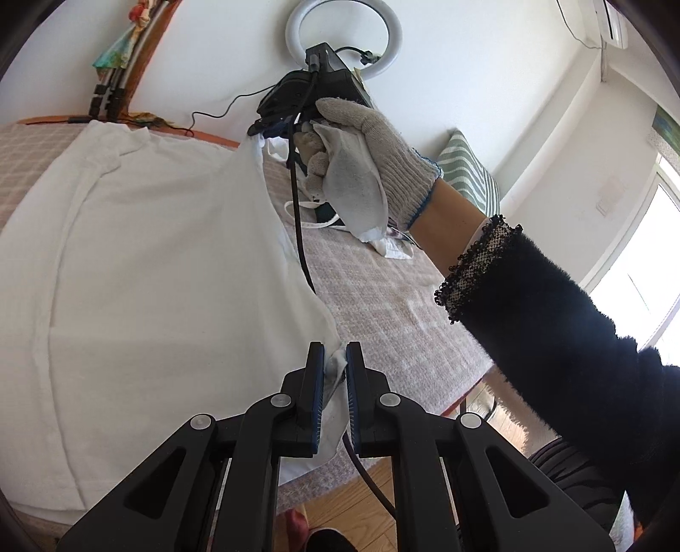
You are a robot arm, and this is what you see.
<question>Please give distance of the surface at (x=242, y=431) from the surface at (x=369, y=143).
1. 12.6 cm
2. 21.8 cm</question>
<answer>2</answer>
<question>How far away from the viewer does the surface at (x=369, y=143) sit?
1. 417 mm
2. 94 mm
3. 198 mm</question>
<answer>3</answer>
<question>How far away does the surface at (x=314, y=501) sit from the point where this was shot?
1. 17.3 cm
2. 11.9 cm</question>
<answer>2</answer>
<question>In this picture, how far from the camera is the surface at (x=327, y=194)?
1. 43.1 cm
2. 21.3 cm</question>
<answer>2</answer>
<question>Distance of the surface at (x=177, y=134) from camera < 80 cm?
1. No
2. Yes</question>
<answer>2</answer>
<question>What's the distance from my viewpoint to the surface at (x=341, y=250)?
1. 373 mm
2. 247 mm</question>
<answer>1</answer>
